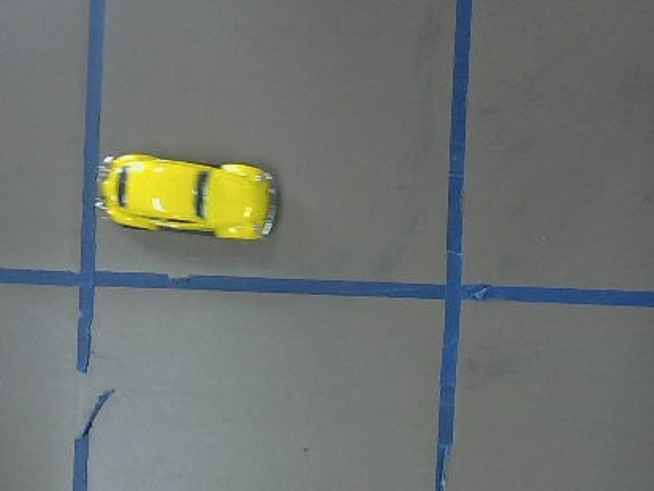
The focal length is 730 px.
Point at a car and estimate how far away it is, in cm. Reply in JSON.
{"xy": [148, 192], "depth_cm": 45.7}
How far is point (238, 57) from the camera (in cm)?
48.7
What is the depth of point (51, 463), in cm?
49.9
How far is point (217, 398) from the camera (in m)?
0.49
